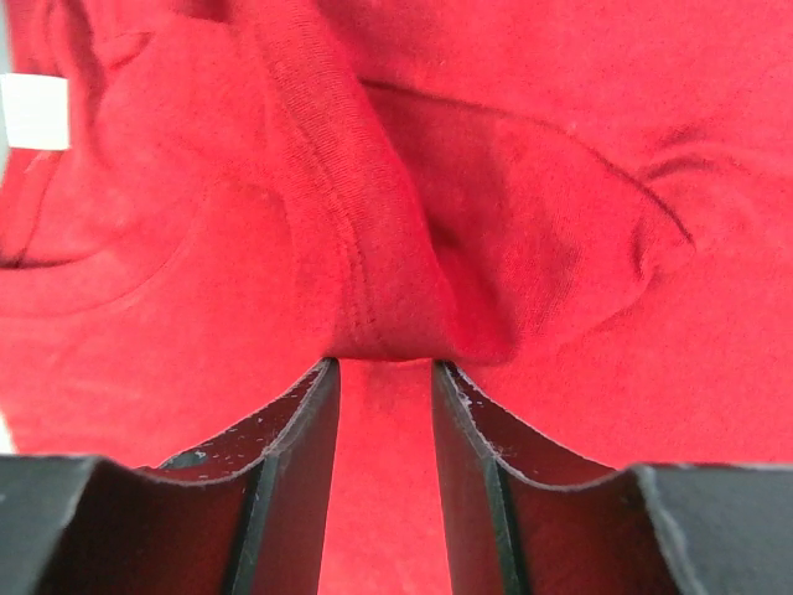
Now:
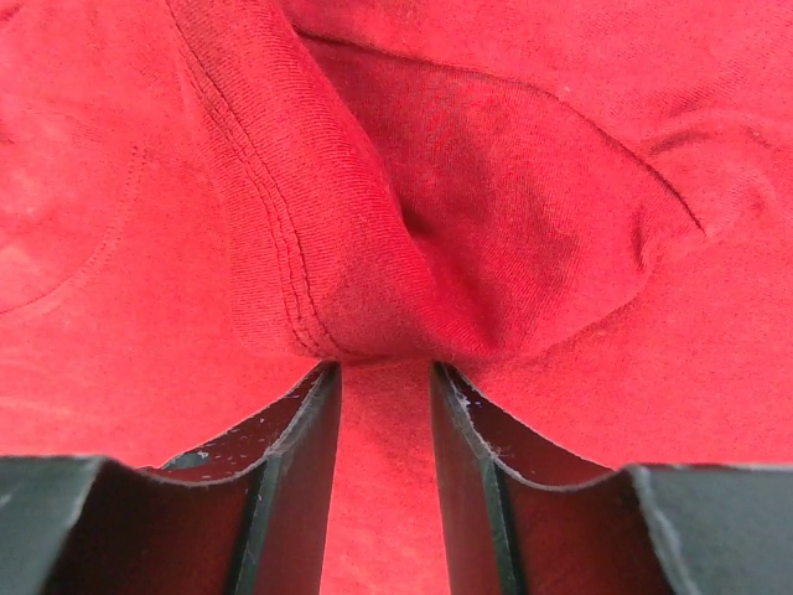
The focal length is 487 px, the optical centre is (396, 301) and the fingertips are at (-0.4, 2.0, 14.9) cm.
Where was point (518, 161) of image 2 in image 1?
[532, 184]
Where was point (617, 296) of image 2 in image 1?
[618, 301]
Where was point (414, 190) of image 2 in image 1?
[444, 209]
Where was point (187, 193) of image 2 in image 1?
[251, 210]
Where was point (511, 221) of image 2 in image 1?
[525, 235]
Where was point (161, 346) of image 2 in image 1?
[223, 339]
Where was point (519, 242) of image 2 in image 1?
[532, 253]
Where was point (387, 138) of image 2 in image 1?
[421, 164]
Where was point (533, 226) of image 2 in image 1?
[544, 239]
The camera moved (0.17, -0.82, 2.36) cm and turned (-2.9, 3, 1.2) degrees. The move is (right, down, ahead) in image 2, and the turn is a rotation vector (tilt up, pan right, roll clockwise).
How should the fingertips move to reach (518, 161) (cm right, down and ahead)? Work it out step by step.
Match in image 1: (532, 184)
Lens distortion: small
With the camera's turn undone = (532, 184) rotated by (2.9, -3, -1.2) degrees = (504, 157)
Parallax in x = 504 − 518 = -14 px
Pixels from centre = 504 − 396 = 108 px
Depth = (focal length × move right − pixels from centre × move ahead) / parallax = (487 × 0.17 − 108 × 2.36) / (-14) = (82.79 − 254.88) / (-14) = -172.09 / (-14) = 12.3 cm
Right of the camera = (x − centre x) × depth / focal length = (518 − 396) × 12.3 / 487 = 3.1 cm
Down from the camera = (y − centre y) × depth / focal length = (161 − 301) × 12.3 / 487 = -3.5 cm
From the fingertips = (right, down, depth) − fingertips = (3.1, -3.5, 12.3) − (-0.4, 2.0, 14.9) = (3.5, -5.5, -2.6) cm
Between the fingers? no
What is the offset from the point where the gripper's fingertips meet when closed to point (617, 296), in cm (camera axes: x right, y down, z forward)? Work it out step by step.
Match in image 1: (618, 301)
Lens distortion: small
With the camera's turn undone = (618, 301) rotated by (2.9, -3, -1.2) degrees = (588, 272)
Parallax in x = 588 − 617 = -29 px
Pixels from centre = 588 − 396 = 192 px
Depth = (focal length × move right − pixels from centre × move ahead) / parallax = (487 × 0.17 − 192 × 2.36) / (-29) = (82.79 − 453.12) / (-29) = -370.33 / (-29) = 12.8 cm
Right of the camera = (x − centre x) × depth / focal length = (617 − 396) × 12.8 / 487 = 5.8 cm
Down from the camera = (y − centre y) × depth / focal length = (296 − 301) × 12.8 / 487 = -0.1 cm
From the fingertips = (right, down, depth) − fingertips = (5.8, -0.1, 12.8) − (-0.4, 2.0, 14.9) = (6.2, -2.1, -2.1) cm
Between the fingers? no
